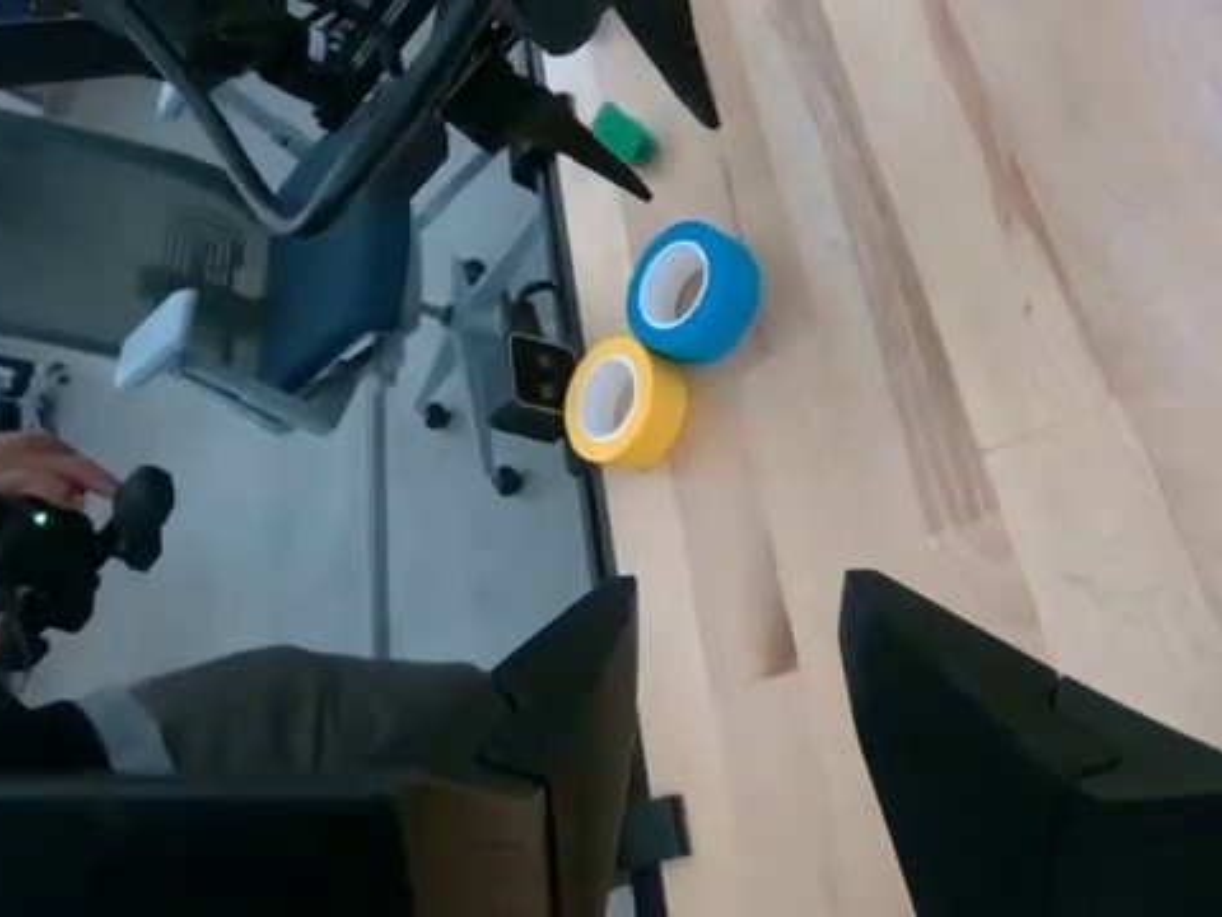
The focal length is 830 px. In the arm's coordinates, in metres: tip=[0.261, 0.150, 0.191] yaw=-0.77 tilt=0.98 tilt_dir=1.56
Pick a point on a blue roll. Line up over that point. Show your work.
Blue roll: pixel (696, 281)
Spot straight below the gripper: (1172, 659)
Offset right in the image: about -0.163 m
Offset up in the image: about 0.176 m
Image right, in the arm's axes = (cos(yaw), sin(yaw)) = (cos(-0.77), sin(-0.77)) = (0.718, -0.696)
Image up, in the arm's axes = (-sin(yaw), cos(yaw)) = (0.696, 0.718)
Move = offset right * image right + offset up * image up = -0.163 * (0.718, -0.696) + 0.176 * (0.696, 0.718) = (0.005, 0.240) m
Target = tip + move = (0.261, 0.150) + (0.005, 0.240) = (0.266, 0.390) m
Length of the move = sqrt(0.005^2 + 0.240^2) = 0.240 m
Lined up before moving (within 0.02 m)? 0.240 >= 0.02, so no
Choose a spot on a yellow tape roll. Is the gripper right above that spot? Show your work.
Yellow tape roll: pixel (630, 390)
Spot straight below the gripper: (1172, 659)
Offset right in the image: about -0.205 m
Offset up in the image: about 0.133 m
Image right, in the arm's axes = (cos(yaw), sin(yaw)) = (cos(-0.77), sin(-0.77)) = (0.718, -0.696)
Image up, in the arm's axes = (-sin(yaw), cos(yaw)) = (0.696, 0.718)
Move = offset right * image right + offset up * image up = -0.205 * (0.718, -0.696) + 0.133 * (0.696, 0.718) = (-0.055, 0.238) m
Target = tip + move = (0.261, 0.150) + (-0.055, 0.238) = (0.206, 0.388) m
Length of the move = sqrt((-0.055)^2 + 0.238^2) = 0.244 m
Lined up (within 0.02 m)? 0.244 >= 0.02, so no
